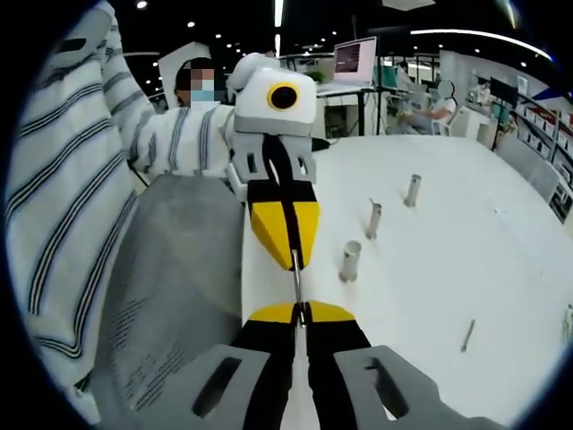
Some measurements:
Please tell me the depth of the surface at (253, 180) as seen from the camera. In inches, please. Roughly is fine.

approx. 5 inches

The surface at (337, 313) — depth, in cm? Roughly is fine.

approx. 9 centimetres

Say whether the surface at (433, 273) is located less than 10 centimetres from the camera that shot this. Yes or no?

no

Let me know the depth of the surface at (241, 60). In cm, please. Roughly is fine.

approx. 13 centimetres

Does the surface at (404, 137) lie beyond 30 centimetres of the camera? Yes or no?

yes

